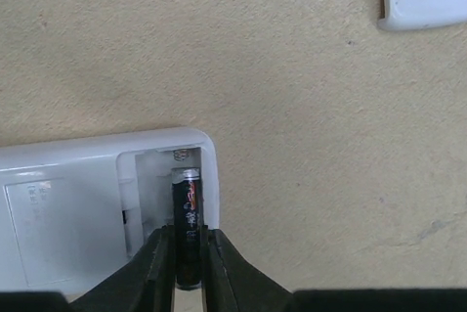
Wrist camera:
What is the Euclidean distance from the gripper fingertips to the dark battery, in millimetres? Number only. 14
